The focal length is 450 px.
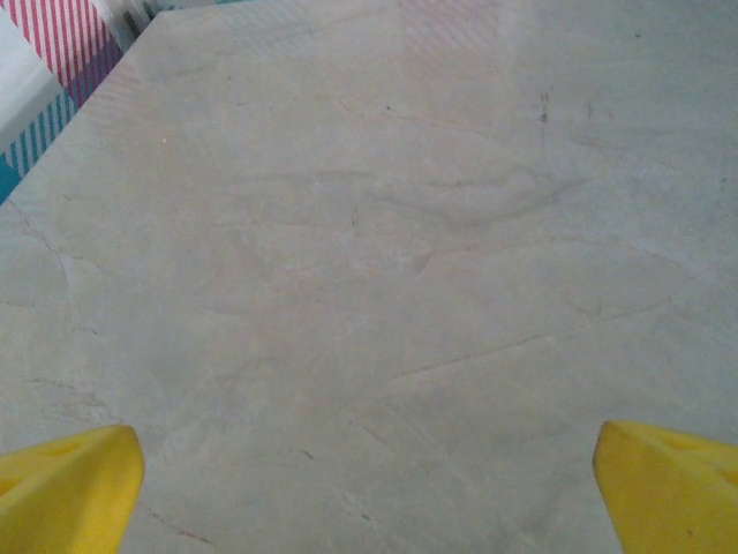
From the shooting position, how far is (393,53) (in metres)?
0.297

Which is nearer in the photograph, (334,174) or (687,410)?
(687,410)

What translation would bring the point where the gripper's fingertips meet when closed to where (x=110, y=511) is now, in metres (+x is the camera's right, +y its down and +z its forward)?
(-0.048, 0.008, -0.010)

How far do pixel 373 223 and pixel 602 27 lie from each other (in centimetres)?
20.1

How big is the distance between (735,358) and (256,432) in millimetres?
163

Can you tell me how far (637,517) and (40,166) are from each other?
1.156 ft

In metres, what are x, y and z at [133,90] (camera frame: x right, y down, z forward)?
(-0.169, -0.138, 0.330)

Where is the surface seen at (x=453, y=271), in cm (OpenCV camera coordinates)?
(3.8, -0.3, 18.6)

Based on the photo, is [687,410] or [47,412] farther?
[47,412]

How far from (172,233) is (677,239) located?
22.8 cm

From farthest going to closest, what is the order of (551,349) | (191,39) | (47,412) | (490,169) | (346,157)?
(191,39) > (346,157) > (490,169) > (47,412) > (551,349)

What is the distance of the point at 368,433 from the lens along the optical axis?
0.153 metres

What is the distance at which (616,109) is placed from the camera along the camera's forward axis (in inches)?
8.98

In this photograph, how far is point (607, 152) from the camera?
0.693 ft

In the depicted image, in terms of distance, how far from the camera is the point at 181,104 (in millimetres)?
307

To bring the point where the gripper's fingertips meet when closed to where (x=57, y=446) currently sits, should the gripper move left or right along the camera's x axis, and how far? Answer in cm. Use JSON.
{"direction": "left", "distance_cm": 5.6}

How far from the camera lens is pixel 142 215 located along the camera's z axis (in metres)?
0.243

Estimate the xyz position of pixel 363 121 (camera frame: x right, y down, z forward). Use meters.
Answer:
(0.001, -0.089, 0.258)

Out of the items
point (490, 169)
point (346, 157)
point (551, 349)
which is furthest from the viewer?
point (346, 157)

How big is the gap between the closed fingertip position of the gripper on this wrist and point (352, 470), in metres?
0.061

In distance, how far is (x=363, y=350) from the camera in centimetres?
17.2

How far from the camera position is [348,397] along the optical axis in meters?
0.162

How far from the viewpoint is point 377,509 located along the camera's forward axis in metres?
0.139

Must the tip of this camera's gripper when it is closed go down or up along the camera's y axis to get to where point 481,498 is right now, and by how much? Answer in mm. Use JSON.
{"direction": "down", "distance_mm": 31}

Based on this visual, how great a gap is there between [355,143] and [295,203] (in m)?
0.051

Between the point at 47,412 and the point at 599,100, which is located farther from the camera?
the point at 599,100

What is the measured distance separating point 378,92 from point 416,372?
0.599 feet
